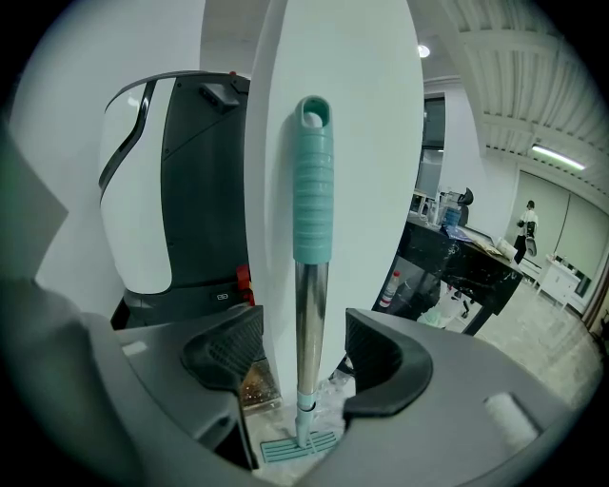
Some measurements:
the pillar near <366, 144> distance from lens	4.1 inches
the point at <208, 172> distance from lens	15.2 inches
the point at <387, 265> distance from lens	8.5 inches
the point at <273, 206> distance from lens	3.5 inches
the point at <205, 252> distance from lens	18.0 inches
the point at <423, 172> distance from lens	161.5 inches
